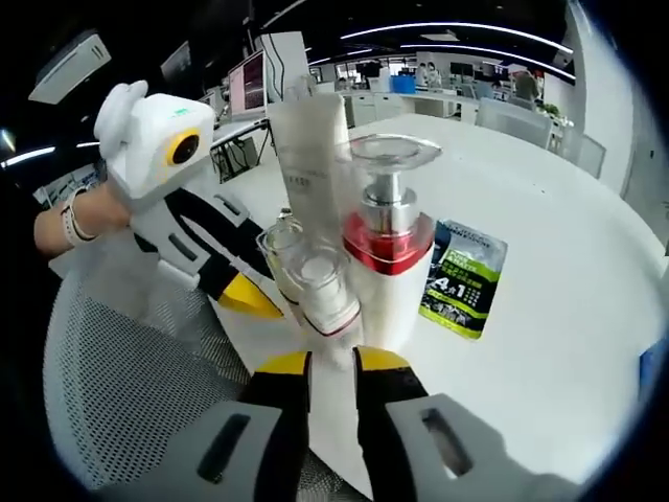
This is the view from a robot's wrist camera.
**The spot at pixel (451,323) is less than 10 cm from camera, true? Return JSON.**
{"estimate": false}

